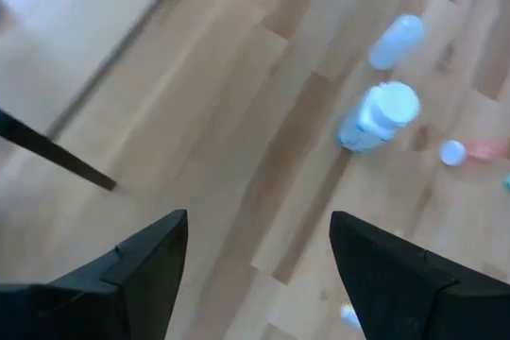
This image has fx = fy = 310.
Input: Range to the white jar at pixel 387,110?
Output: about 26.9 centimetres
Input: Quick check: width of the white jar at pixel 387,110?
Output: about 4.6 centimetres
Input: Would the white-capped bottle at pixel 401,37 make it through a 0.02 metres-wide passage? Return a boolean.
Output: false
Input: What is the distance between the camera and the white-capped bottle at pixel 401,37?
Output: about 32.3 centimetres
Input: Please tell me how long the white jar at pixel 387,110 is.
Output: about 8.9 centimetres
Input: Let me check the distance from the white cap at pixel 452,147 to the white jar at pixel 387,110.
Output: about 13.5 centimetres
